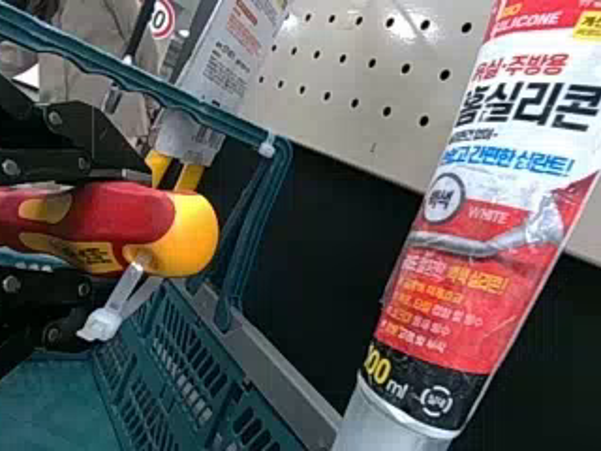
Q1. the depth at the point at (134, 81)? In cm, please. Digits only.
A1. 19.6

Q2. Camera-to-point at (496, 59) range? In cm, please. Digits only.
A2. 11.8

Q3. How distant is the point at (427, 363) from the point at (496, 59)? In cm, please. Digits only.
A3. 9.2

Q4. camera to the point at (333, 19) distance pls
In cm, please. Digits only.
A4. 31.9

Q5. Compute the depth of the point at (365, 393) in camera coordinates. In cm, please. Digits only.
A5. 12.7

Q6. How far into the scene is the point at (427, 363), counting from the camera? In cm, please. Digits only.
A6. 11.4

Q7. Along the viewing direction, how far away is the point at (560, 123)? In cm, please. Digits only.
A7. 10.5

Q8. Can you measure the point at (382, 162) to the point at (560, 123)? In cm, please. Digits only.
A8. 15.7

